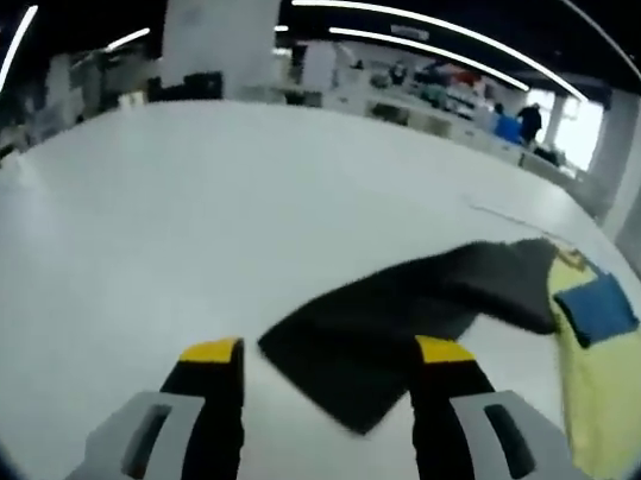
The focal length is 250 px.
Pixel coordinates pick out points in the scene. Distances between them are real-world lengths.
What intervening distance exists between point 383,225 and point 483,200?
271 millimetres

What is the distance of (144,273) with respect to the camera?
18.0 cm

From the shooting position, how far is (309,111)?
858mm

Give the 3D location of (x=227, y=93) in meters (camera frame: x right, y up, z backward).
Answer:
(-0.908, 1.419, -2.050)

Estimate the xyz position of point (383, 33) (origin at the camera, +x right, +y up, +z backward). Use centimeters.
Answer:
(139.7, 463.5, -417.9)

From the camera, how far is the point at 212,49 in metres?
1.744

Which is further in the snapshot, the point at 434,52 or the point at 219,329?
the point at 434,52

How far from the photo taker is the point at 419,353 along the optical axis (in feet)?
0.299

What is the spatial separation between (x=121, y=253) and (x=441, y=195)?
17.72 inches

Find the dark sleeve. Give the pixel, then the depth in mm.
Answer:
[410,313], 178 mm

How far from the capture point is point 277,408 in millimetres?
120

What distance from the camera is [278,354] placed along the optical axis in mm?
148

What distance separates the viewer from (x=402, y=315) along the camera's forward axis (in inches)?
6.86

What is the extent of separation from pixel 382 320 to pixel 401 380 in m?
0.045

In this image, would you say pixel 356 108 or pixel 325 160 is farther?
pixel 356 108

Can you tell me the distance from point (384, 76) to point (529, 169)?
152.27 inches

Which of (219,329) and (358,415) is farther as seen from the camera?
(219,329)

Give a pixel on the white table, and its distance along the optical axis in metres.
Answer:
[113, 216], 0.234 metres

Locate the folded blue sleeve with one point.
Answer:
[597,308]

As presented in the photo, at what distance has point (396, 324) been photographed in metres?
0.166
